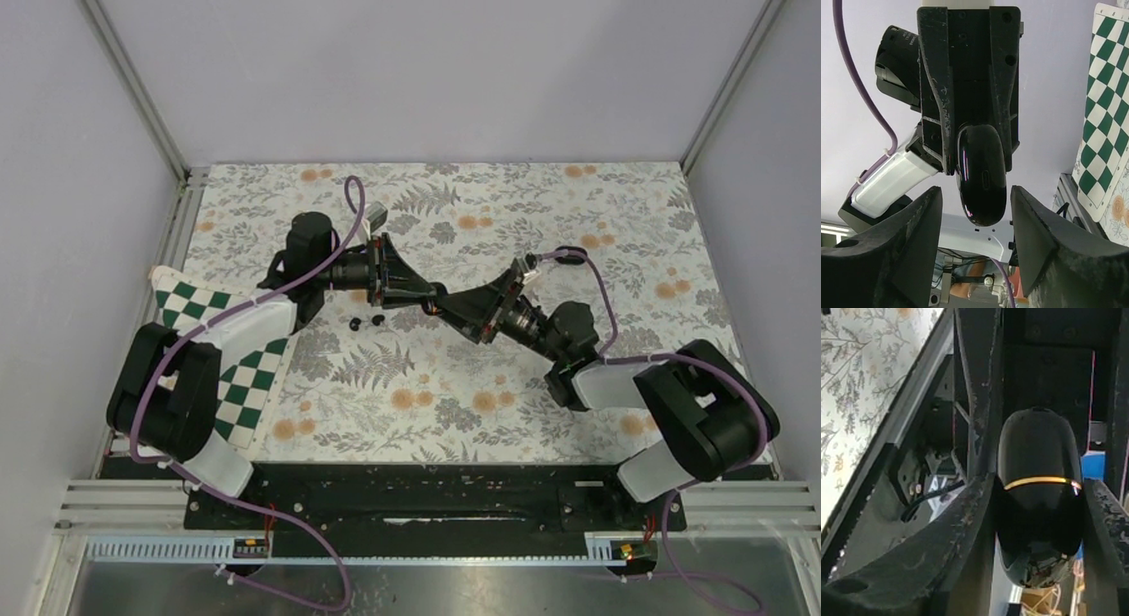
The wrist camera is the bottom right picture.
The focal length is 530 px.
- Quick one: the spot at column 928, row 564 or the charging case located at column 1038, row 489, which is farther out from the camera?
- the charging case located at column 1038, row 489
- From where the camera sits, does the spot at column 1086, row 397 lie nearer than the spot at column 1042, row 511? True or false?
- false
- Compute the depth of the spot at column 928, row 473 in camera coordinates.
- 57.9 cm
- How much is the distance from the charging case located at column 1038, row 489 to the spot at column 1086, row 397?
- 10.1 cm
